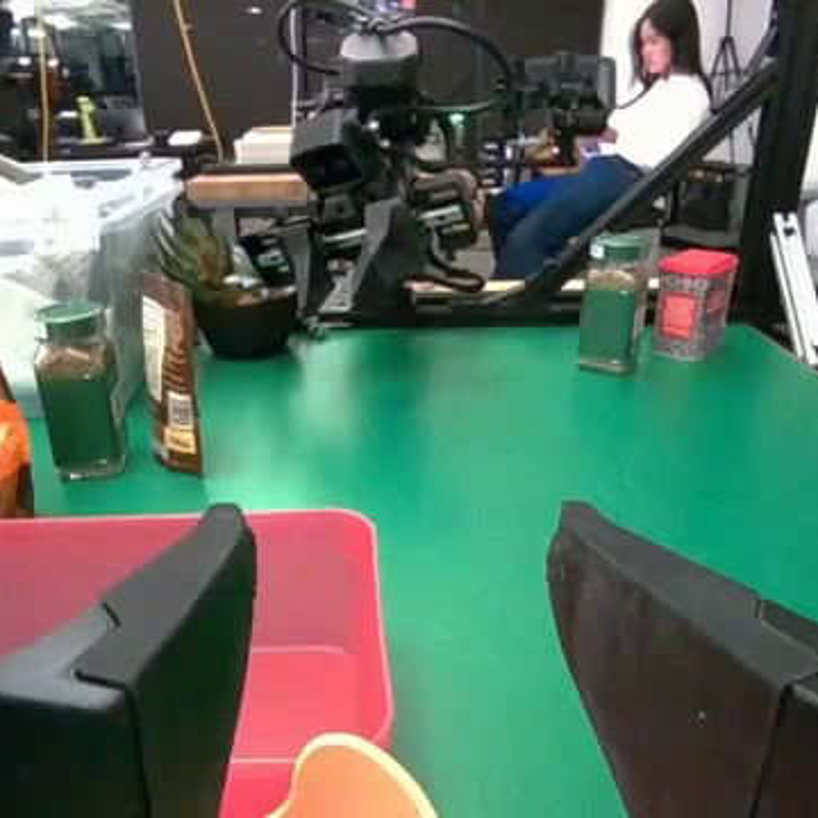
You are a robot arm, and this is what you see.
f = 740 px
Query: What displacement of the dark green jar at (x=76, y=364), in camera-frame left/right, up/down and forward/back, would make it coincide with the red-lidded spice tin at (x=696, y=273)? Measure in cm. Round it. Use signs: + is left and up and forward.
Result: [-45, 8, 13]
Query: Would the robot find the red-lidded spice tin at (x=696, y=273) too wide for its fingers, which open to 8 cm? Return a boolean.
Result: false
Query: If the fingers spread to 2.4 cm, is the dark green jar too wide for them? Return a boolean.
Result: true
